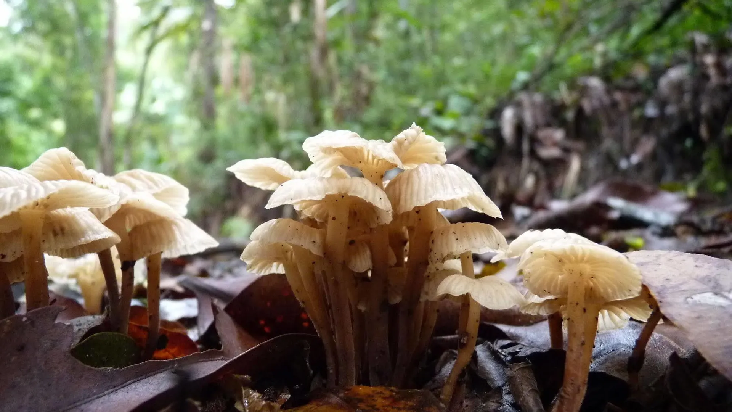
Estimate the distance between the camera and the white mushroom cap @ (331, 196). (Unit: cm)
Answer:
around 14.8 cm
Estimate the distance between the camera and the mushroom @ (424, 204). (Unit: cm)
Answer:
around 14.0 cm
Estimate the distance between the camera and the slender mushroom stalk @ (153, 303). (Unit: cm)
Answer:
around 17.2 cm
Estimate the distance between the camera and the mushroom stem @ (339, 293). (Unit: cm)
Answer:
around 15.2 cm
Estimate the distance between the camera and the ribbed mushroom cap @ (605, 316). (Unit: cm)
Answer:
around 16.1 cm
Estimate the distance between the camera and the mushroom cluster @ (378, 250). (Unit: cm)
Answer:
around 15.4 cm
